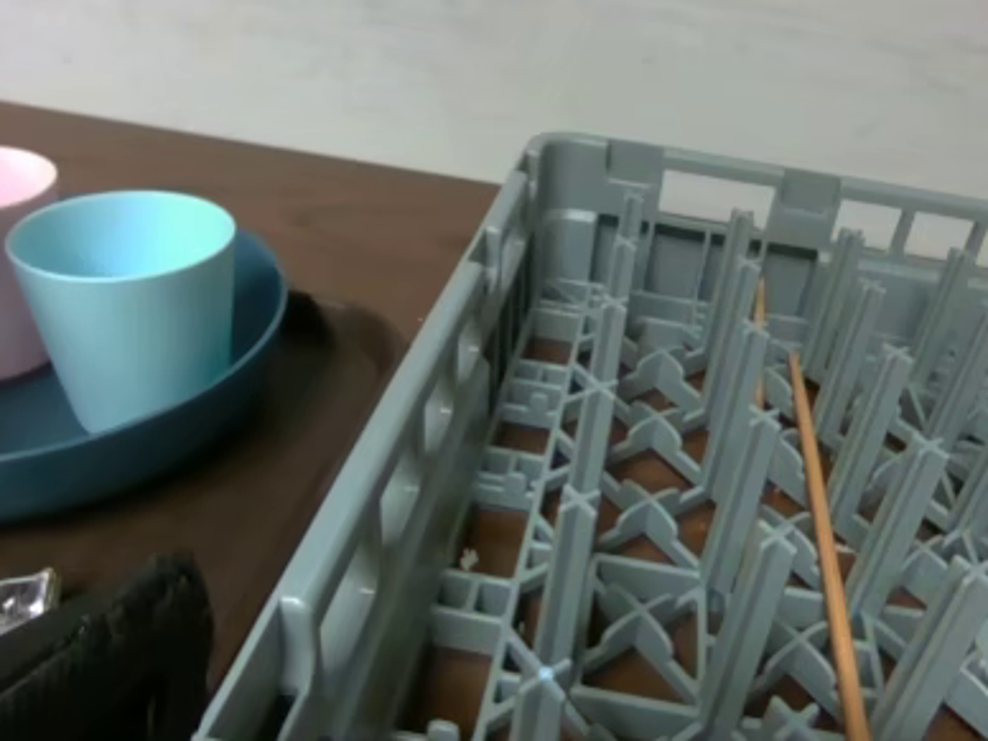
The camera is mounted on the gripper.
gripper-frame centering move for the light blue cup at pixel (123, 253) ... left: 19.4 cm, down: 4.5 cm
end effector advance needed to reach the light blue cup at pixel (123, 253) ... 24.3 cm
